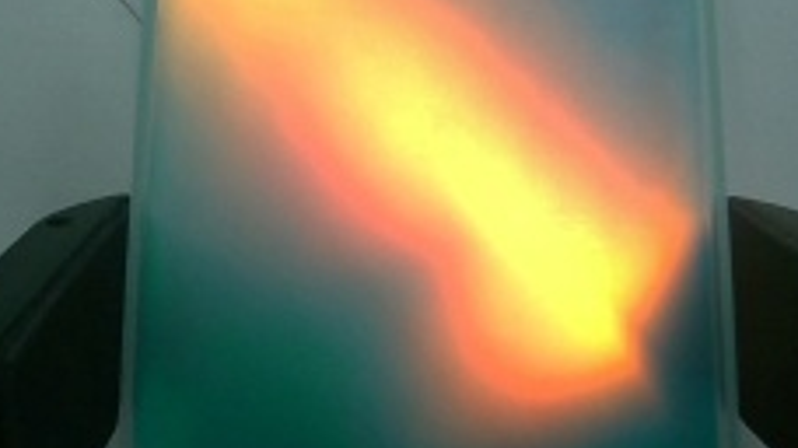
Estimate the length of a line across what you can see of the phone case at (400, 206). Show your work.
Real size ≈ 6.4 cm
Opposite edges: (134, 206), (722, 206)
Size in pixels = 722 - 134 = 588 px
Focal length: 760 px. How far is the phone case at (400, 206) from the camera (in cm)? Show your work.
Depth = focal length × real size / size in pixels = 760 × 6.4 / 588 = 8.3 cm
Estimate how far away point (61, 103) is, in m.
0.111
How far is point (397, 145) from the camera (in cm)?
8.2
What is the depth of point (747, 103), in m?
0.108
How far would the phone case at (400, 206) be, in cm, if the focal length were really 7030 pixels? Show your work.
Depth = focal length × real size / size in pixels = 7030 × 6.4 / 588 = 76.5 cm
